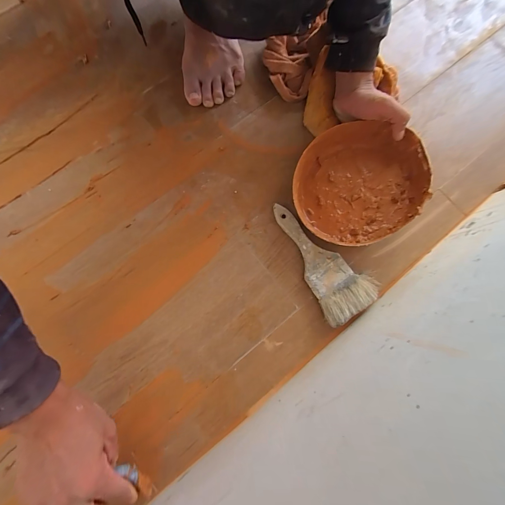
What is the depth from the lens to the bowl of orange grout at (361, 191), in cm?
39.1
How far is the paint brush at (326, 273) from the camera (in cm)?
39.2
